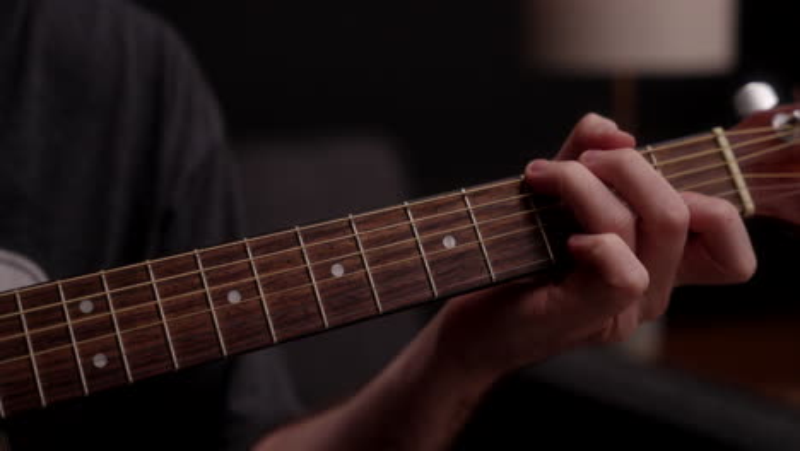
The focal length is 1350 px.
the guitar string @ (308, 284) distance from viewpoint: 24 in
